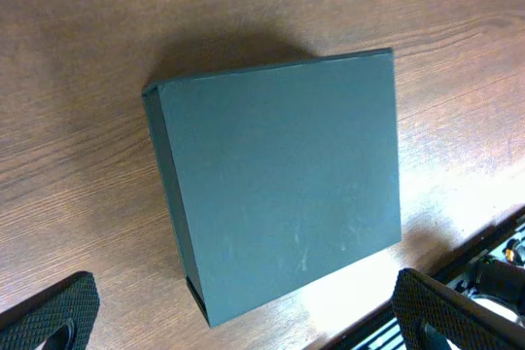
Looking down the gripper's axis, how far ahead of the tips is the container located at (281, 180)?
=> 5.6 inches.
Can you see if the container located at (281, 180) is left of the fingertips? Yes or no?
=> No.
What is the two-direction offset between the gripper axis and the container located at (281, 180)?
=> 1.0 inches to the right, 1.4 inches down.
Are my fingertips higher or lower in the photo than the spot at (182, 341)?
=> Higher.
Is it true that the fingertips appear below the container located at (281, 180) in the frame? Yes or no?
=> Yes.
